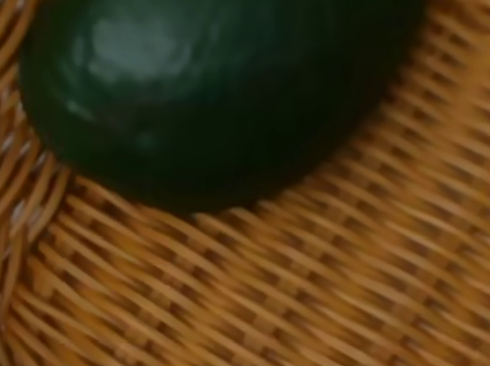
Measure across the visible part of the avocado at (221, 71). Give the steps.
Physical span: about 7.5 cm
Opposite edges: (20, 71), (399, 71)
Span in pixels = 399 - 20 = 379 px
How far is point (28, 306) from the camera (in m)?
0.220
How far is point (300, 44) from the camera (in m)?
0.182
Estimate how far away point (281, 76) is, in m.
0.182
